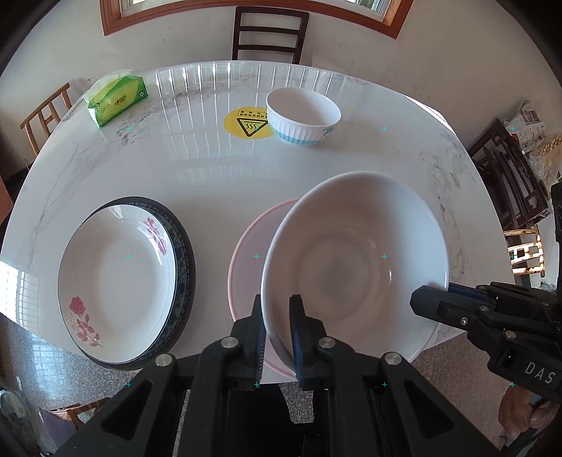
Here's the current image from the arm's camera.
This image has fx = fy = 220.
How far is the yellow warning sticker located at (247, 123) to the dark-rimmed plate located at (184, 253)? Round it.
It's about 25 cm.
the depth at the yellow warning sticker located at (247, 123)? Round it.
About 32 cm from the camera.
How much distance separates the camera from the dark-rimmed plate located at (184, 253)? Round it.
The camera is 20 cm from the dark-rimmed plate located at (184, 253).
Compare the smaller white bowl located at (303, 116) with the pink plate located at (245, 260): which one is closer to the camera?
The pink plate is closer.
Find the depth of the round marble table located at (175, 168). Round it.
The round marble table located at (175, 168) sits about 27 cm away.
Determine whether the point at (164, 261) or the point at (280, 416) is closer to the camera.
The closer one is the point at (164, 261).
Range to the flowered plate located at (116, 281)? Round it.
19 cm.
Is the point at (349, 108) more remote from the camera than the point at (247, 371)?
Yep
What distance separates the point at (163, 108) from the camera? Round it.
Depth: 32 cm.
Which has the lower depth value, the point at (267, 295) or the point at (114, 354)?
The point at (267, 295), it seems.
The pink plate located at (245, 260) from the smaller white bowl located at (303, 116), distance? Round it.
About 30 cm apart.
